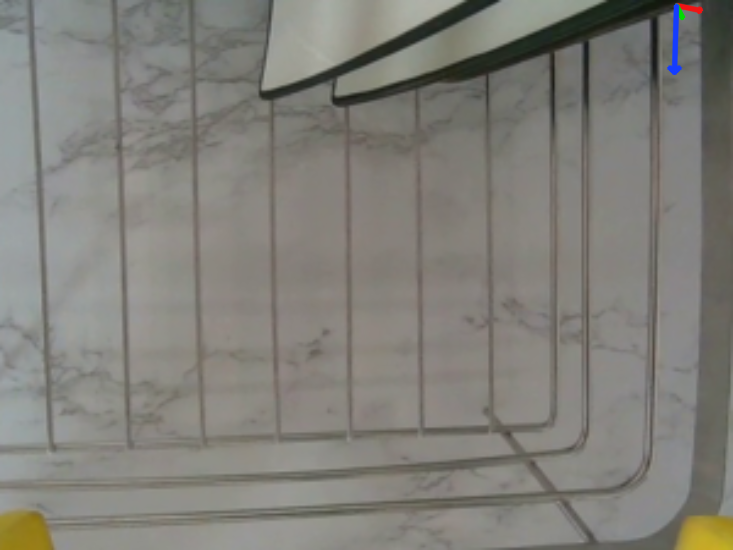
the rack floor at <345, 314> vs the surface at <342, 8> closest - The surface at <342, 8>
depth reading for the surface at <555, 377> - 294 mm
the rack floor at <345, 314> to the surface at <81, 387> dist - 119 mm
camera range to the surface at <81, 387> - 269 mm
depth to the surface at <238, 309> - 278 mm
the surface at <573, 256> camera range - 297 mm
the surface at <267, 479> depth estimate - 278 mm
